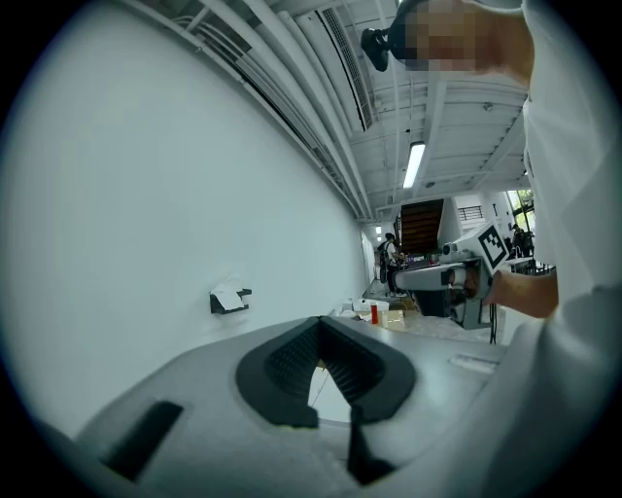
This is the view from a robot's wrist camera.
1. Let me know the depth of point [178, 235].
48.9 centimeters
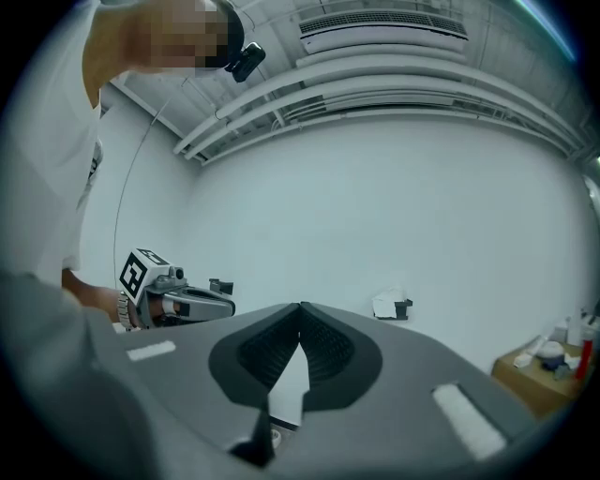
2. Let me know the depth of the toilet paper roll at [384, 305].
55.7 centimeters
